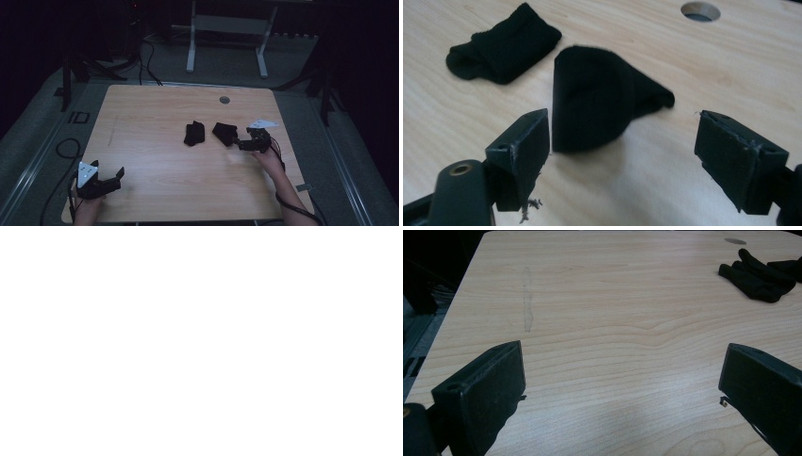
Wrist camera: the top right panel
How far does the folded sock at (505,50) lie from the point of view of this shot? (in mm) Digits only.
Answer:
198
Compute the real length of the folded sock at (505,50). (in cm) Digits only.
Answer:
10.5
